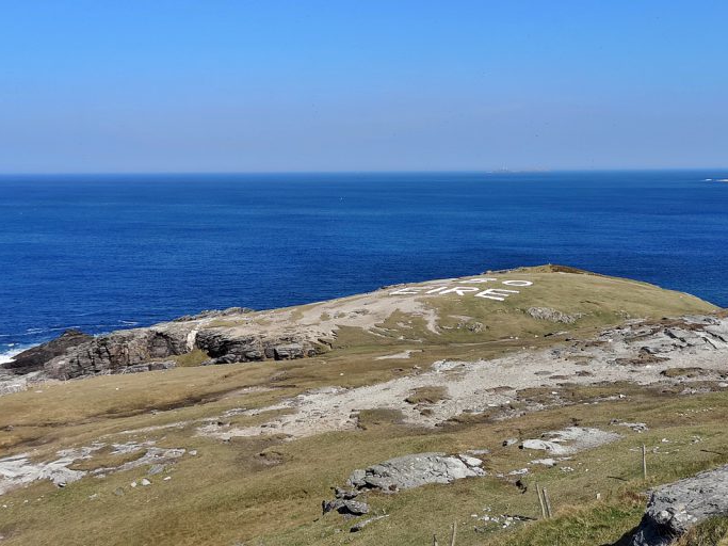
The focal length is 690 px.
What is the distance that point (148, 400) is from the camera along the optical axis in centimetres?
6167

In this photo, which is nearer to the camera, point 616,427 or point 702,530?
point 702,530

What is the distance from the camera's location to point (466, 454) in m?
38.9

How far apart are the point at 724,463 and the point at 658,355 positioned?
36102 millimetres

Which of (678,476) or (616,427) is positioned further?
(616,427)

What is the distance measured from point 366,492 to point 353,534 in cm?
502

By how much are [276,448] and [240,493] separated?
25.4ft

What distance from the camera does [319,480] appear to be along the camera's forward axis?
38.0 m

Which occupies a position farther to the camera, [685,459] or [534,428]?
[534,428]

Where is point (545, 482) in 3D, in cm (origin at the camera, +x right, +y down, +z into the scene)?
(885, 1024, 3279)

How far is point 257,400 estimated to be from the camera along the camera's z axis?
5788 cm

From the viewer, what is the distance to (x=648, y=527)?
18.9 metres

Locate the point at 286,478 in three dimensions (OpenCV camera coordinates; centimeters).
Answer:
(-430, 1152, 3889)

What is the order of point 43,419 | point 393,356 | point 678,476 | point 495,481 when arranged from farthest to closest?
point 393,356
point 43,419
point 495,481
point 678,476

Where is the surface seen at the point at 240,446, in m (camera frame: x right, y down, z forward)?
(-8.13, 11.53, 46.38)

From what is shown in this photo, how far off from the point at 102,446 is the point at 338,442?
16353mm

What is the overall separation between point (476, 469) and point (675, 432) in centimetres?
1237

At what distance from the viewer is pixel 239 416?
175 ft

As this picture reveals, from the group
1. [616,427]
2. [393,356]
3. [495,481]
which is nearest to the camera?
[495,481]

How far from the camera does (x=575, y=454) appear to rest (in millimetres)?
37482

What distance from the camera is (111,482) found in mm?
41588

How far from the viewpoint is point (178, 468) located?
42.9m

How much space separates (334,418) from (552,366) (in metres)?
22.0
